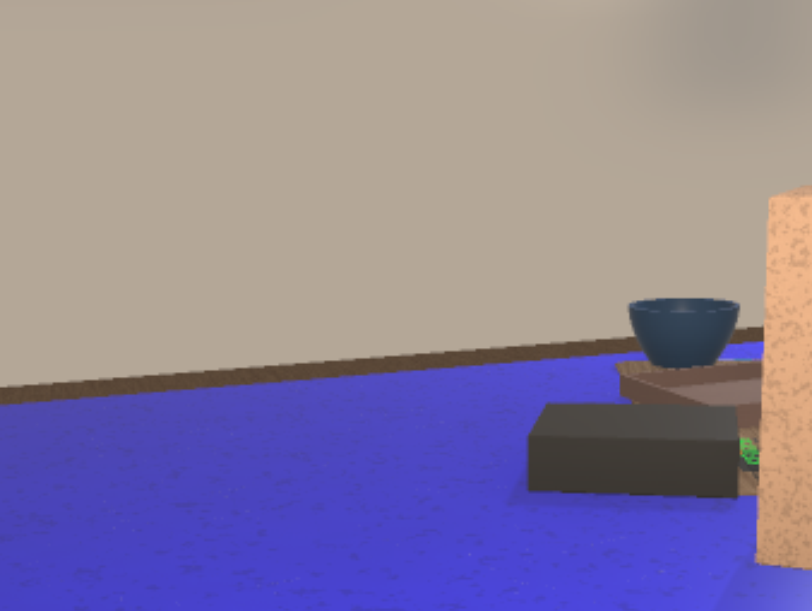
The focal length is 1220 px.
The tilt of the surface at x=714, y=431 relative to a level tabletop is 2°.
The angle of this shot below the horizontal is 7°.
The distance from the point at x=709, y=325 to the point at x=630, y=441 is 0.404 metres.
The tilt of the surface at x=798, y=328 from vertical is 0°.
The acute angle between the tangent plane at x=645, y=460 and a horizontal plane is 90°.
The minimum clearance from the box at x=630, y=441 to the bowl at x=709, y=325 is 0.298 metres.
